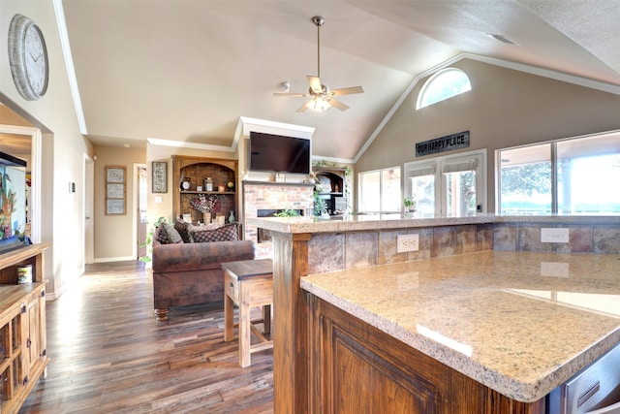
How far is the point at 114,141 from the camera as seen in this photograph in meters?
5.28

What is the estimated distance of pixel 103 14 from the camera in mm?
3441

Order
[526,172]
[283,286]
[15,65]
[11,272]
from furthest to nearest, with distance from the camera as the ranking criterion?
[526,172]
[15,65]
[11,272]
[283,286]

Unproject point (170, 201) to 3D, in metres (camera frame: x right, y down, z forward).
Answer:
(-2.65, -0.11, 5.37)

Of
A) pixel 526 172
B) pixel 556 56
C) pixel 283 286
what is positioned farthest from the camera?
pixel 526 172

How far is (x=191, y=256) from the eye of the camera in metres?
2.82

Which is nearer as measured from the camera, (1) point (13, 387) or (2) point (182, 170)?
(1) point (13, 387)

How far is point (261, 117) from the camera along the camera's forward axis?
536cm

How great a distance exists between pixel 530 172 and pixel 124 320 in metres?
5.43

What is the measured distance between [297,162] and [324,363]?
499 cm

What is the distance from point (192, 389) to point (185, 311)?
56.3 inches

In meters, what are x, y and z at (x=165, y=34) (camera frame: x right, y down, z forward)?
(-1.91, -2.27, 3.73)

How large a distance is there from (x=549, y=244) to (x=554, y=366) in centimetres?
128

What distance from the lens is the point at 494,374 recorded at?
42cm

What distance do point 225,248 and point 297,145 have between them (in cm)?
327

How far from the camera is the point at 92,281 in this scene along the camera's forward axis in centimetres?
427

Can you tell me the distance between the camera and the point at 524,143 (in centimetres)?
405

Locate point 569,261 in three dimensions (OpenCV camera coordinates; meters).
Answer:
(1.08, 0.23, 1.18)

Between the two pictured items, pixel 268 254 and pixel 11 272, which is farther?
pixel 268 254

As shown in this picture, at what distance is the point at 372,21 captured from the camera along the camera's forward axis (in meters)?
3.80

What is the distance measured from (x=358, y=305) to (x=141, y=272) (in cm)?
512

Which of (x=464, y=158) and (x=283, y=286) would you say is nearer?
(x=283, y=286)

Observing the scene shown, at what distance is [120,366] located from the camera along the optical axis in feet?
6.66
